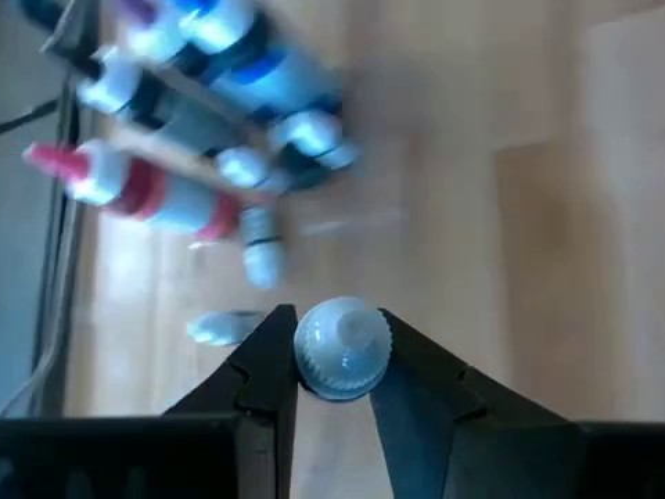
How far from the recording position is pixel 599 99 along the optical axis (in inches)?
8.09

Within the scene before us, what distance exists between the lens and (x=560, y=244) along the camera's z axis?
7.95 inches

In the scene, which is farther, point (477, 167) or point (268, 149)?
point (268, 149)

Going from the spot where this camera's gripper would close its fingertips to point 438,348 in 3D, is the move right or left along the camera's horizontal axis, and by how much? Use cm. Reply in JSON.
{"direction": "right", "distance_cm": 1.7}

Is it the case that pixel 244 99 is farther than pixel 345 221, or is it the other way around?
pixel 345 221

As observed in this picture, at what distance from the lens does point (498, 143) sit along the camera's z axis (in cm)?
22.2

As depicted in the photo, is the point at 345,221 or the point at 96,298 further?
the point at 96,298

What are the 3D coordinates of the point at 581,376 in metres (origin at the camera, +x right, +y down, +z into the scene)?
(0.101, 0.052, 0.189)

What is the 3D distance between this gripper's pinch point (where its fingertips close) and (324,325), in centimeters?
2.7

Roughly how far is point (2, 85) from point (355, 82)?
293.3cm

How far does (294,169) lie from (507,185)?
0.11m

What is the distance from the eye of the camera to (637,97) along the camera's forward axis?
0.653 ft

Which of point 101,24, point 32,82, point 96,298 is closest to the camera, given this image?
point 96,298

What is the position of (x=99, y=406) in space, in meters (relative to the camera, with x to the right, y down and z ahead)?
(-0.173, 0.116, 0.317)

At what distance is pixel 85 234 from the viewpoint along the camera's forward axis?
36.2 cm

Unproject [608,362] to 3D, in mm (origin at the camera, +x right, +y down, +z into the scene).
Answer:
(110, 45, 186)

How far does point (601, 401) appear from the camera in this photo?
0.18 meters

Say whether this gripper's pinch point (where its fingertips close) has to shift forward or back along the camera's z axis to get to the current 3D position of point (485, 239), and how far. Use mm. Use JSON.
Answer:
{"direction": "forward", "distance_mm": 107}

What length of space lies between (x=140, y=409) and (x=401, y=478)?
0.27 metres

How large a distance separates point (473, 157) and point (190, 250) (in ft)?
0.62

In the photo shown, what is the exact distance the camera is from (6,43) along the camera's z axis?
2440mm

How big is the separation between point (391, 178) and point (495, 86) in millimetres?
67

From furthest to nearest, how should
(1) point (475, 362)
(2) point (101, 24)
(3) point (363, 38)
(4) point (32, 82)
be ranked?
(4) point (32, 82) > (2) point (101, 24) > (3) point (363, 38) > (1) point (475, 362)

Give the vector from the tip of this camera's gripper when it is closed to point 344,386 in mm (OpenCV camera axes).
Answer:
(0, 5, -27)

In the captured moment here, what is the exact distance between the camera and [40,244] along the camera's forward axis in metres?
1.92

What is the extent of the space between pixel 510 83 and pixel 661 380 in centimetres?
14.4

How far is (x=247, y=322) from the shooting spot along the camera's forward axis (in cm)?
25.7
